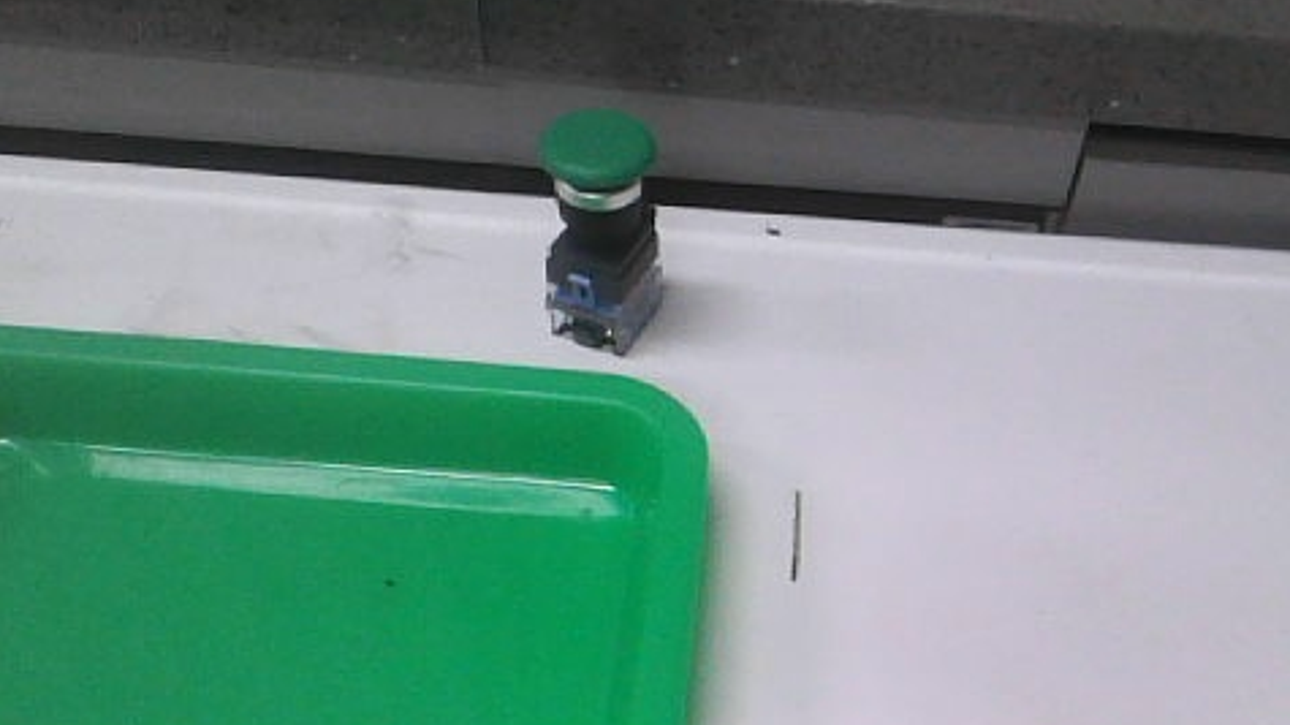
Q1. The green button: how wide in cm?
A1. 3.6 cm.

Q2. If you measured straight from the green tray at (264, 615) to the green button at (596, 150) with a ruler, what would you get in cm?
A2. 17.7 cm.

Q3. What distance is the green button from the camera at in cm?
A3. 42.7 cm.

